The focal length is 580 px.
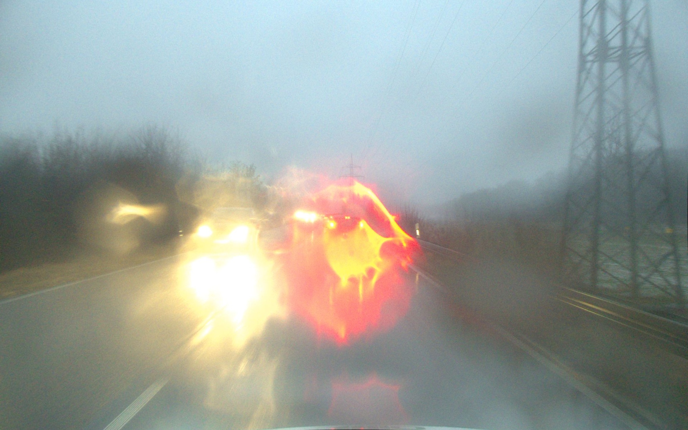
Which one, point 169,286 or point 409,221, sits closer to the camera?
point 169,286

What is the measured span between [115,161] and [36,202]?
366 inches

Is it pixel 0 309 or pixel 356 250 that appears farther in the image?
pixel 356 250

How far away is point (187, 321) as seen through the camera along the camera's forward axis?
8104 millimetres

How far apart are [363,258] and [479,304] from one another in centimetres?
1160

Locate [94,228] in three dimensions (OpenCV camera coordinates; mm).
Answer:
(-10613, 663, 24032)

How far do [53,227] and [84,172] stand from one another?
6.71 m

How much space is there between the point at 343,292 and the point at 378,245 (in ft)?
6.92

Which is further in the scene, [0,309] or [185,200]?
[185,200]

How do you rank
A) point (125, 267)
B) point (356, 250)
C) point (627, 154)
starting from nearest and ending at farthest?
1. point (125, 267)
2. point (356, 250)
3. point (627, 154)

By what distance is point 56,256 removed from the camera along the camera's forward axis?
2092cm

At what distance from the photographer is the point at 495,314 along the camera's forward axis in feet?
30.1

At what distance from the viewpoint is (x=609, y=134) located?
2333 centimetres

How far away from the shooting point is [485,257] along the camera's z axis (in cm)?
1402

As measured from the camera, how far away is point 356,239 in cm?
2158

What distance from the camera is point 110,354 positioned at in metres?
6.21

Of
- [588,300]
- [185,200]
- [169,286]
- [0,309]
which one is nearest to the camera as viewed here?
[588,300]

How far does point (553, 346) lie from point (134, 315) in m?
5.87

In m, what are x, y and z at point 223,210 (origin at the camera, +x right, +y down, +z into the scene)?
(-5.00, -0.04, 22.87)

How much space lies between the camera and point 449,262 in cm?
1688

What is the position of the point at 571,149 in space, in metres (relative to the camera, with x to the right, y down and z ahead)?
(9.99, -2.65, 26.04)

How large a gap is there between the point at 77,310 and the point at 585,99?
904 inches

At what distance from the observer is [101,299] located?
9.79m
